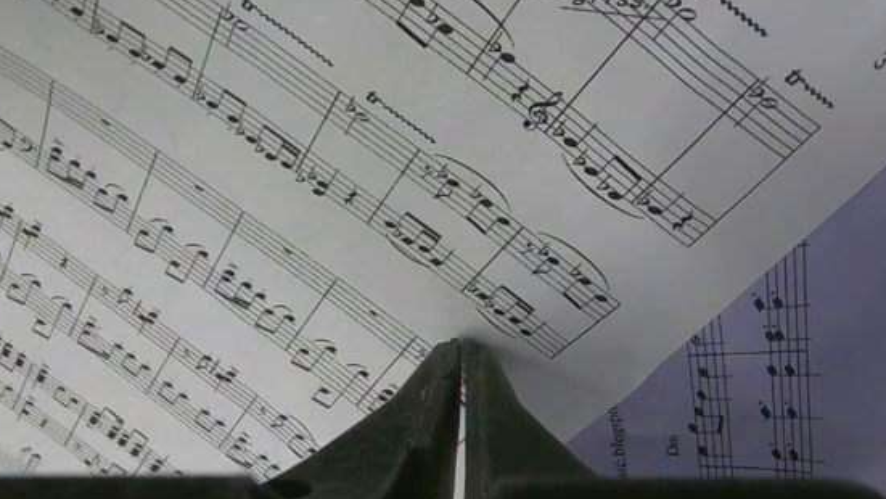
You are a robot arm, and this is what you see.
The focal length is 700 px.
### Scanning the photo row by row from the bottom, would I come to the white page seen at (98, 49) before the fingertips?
No.

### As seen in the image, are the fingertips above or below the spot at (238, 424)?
In the image, the fingertips are above the spot at (238, 424).

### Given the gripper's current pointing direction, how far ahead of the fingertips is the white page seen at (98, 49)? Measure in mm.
Approximately 45 millimeters.

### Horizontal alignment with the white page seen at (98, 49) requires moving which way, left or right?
Pretty sure it's left.

